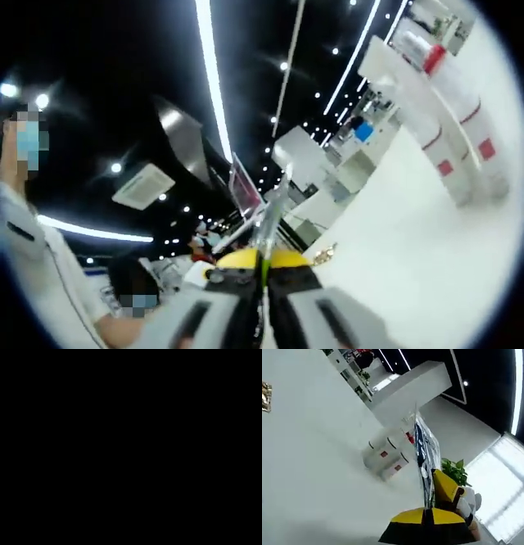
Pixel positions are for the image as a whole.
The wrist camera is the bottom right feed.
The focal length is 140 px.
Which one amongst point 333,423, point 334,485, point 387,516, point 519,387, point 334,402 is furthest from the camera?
point 519,387

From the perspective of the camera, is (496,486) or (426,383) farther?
(426,383)

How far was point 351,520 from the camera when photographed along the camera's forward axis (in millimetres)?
151

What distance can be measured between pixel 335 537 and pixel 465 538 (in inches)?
4.80

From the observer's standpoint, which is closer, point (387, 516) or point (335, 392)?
point (387, 516)

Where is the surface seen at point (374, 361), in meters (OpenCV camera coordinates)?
(-0.900, -3.256, 4.559)

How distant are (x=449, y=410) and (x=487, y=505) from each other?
2575mm

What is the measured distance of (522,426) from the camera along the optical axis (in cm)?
167.9

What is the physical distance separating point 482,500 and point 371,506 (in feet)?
7.879

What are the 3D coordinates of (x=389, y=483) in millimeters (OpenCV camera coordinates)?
(-10, 100, 374)

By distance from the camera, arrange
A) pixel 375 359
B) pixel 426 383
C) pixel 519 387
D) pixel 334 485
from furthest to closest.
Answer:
pixel 375 359
pixel 426 383
pixel 519 387
pixel 334 485

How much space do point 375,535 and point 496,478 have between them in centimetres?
258.3

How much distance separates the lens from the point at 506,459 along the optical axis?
6.371 ft

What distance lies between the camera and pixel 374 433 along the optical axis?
639mm

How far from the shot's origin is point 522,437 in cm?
180.0

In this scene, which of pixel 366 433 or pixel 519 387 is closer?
pixel 366 433

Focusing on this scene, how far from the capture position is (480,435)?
2.520 m

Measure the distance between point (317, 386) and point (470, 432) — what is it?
3044 mm

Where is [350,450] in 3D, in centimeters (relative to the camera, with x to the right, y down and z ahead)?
(-9.8, 0.7, 29.8)

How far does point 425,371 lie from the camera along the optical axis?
2582 mm

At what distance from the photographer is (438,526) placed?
7.3 cm

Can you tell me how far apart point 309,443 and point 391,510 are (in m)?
0.200

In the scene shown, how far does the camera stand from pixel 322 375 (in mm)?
423
